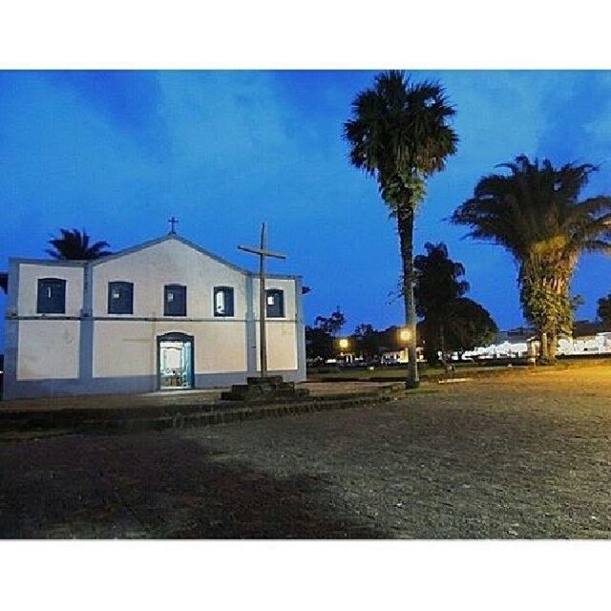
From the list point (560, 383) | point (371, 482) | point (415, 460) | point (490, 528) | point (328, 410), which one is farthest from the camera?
point (560, 383)

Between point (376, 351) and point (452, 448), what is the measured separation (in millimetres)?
52537

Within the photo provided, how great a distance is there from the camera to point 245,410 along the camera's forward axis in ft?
31.2

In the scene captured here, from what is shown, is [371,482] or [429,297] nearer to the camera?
[371,482]

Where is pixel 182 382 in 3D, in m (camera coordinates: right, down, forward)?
(-3.94, 2.47, 17.78)

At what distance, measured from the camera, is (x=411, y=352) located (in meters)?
14.9

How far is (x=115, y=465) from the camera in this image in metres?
5.62

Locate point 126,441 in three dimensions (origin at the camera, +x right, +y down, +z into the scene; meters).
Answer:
(-2.39, 1.81, 7.38)

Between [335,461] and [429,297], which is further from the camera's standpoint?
[429,297]

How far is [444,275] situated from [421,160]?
45.7ft

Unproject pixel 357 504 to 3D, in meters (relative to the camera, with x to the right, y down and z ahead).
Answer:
(0.38, 1.44, 4.02)

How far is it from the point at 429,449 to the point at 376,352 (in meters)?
52.8

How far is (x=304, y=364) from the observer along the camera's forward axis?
19.9 m

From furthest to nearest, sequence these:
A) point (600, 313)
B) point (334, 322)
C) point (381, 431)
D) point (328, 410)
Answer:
point (334, 322), point (600, 313), point (328, 410), point (381, 431)

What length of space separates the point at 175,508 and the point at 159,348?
13893 mm

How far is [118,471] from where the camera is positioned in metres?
5.31

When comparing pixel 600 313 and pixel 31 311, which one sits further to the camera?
pixel 600 313

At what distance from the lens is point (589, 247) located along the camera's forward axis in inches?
915

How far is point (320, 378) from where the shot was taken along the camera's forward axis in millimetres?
23156

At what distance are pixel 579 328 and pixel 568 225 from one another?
134ft

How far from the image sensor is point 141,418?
8617 millimetres

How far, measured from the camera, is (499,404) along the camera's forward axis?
408 inches

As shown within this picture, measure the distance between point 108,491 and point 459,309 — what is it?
25879 millimetres
